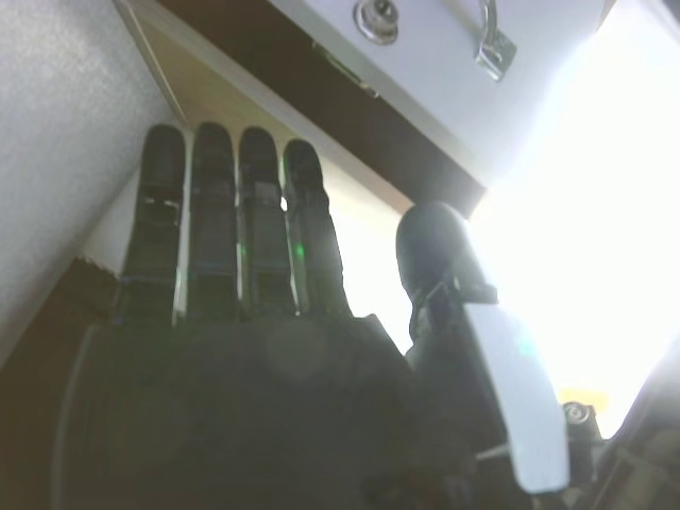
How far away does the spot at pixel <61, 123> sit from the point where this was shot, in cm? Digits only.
20.7
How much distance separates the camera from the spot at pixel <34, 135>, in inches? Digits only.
7.6
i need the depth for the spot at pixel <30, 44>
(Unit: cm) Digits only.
15.3
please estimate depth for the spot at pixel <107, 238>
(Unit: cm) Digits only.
34.7
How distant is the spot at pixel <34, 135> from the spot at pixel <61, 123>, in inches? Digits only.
0.8
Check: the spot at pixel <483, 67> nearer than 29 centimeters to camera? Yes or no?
Yes
